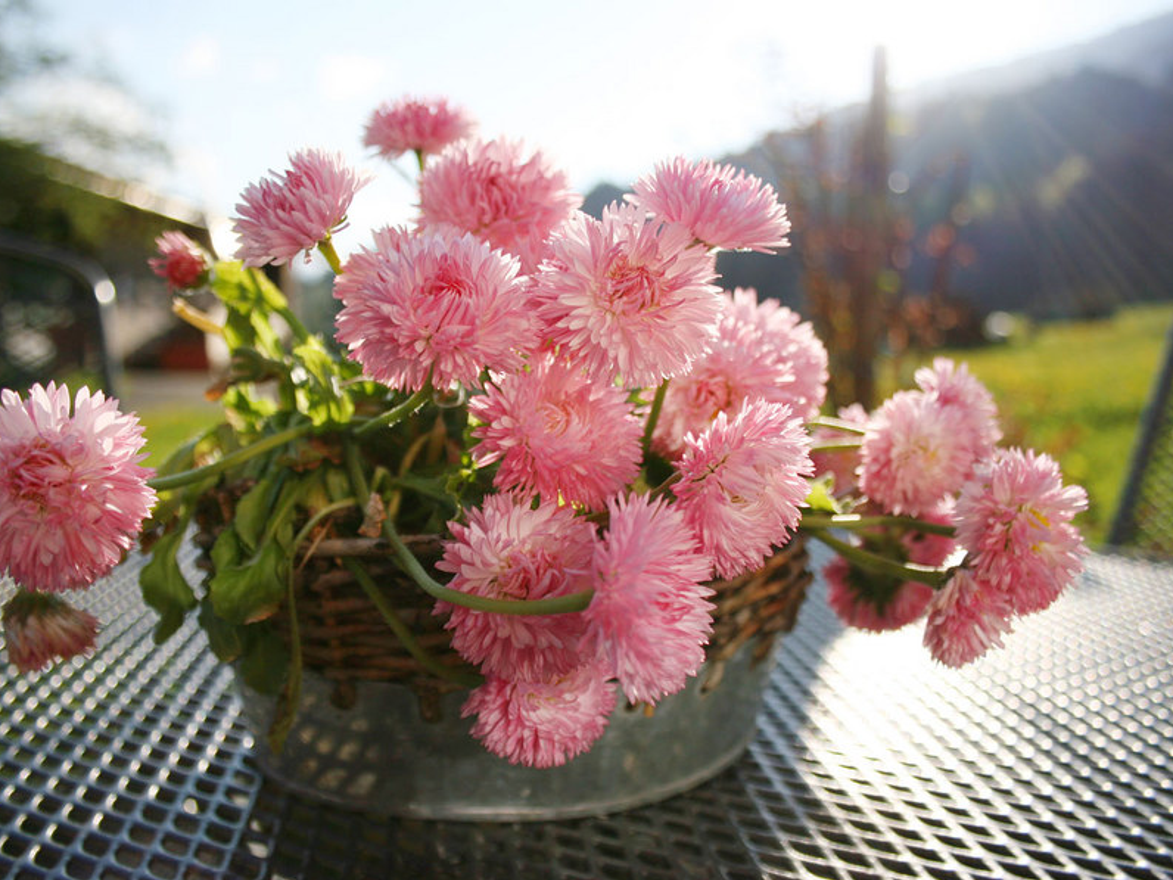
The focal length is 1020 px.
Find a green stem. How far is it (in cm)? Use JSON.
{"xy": [450, 593], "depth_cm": 30.2}
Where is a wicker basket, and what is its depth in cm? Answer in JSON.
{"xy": [428, 736], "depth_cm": 38.0}
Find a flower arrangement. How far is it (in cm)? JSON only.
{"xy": [516, 444], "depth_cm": 31.6}
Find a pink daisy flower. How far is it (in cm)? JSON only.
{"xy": [49, 487], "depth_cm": 29.8}
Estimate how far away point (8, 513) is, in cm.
30.2
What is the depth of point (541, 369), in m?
0.326
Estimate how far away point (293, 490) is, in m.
0.377
